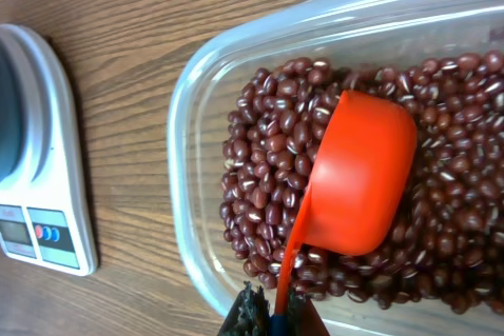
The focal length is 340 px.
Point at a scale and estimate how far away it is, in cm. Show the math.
Location: (37, 204)
Endpoints: (11, 25), (47, 267)
Apparent size = sqrt((47 - 11)**2 + (267 - 25)**2) = 245 px
True size ~ 21.5 cm
Distance = focal length * true size / apparent size = 340 * 21.5 / 245 = 29.8 cm
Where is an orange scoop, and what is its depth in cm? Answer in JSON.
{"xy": [367, 147], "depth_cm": 11.1}
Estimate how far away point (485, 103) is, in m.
0.124
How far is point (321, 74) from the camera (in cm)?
13.2
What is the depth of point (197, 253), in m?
0.144
